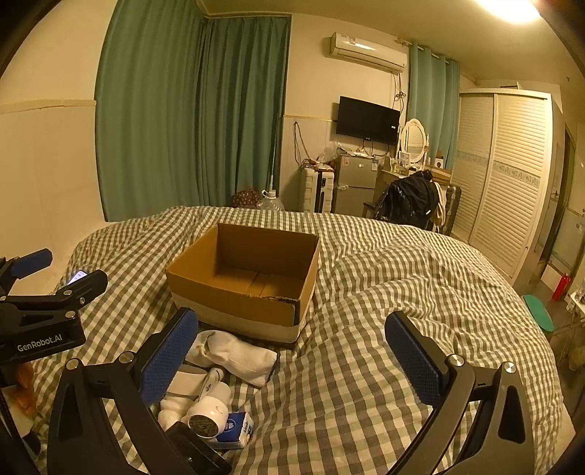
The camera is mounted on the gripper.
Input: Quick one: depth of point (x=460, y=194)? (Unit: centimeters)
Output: 211 cm.
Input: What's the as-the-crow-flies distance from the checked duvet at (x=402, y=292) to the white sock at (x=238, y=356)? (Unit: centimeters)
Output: 31 cm.
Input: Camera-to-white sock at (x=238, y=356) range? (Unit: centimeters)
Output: 27 cm.
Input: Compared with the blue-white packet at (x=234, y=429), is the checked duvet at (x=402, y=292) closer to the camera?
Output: No.
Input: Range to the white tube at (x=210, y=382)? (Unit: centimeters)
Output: 24 cm.
